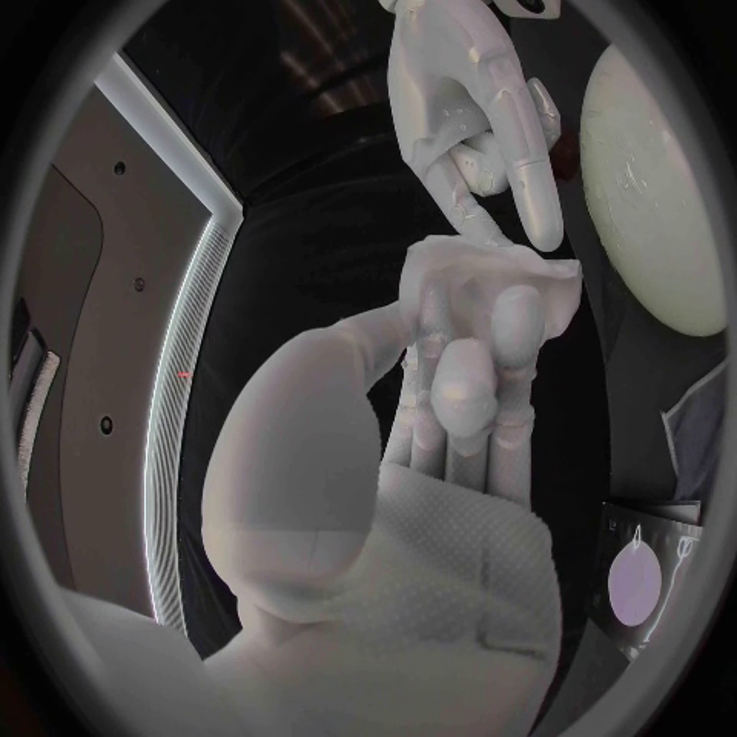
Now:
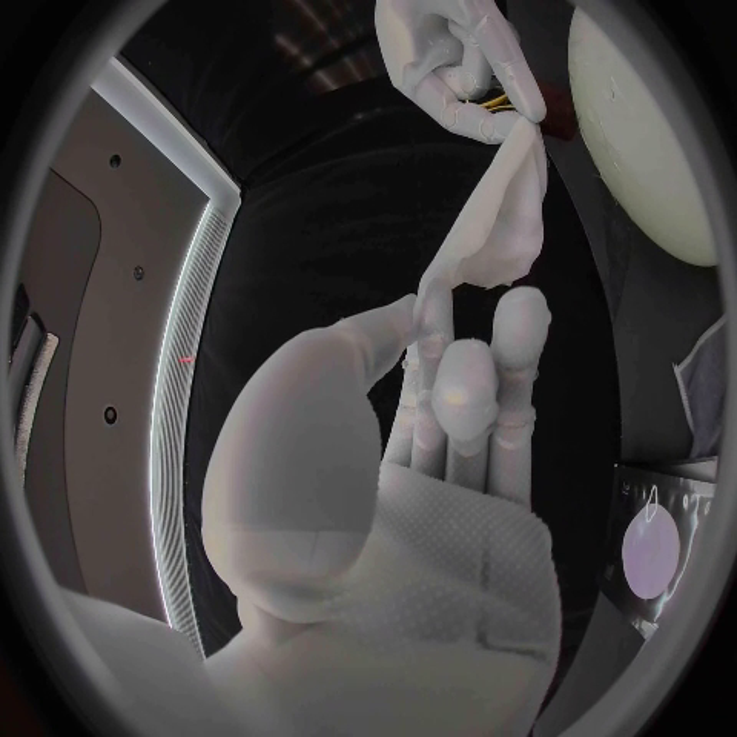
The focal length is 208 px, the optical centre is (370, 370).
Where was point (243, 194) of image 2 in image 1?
[245, 211]
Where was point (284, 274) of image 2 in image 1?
[284, 296]
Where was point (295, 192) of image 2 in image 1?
[296, 214]
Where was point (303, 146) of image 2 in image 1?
[305, 168]
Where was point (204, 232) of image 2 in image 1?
[206, 247]
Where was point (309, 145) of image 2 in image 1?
[311, 166]
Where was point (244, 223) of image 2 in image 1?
[246, 241]
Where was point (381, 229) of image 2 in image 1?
[380, 257]
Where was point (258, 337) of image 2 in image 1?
[257, 357]
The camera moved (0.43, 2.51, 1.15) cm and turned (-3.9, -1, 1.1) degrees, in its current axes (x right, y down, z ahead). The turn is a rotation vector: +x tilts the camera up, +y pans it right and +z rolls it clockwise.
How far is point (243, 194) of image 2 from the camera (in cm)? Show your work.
In image 1: (245, 211)
Lens distortion: too large to triangulate
Depth ~ 123.2 cm
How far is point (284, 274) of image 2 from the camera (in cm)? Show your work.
In image 1: (284, 296)
Lens distortion: too large to triangulate
Depth ~ 84.0 cm
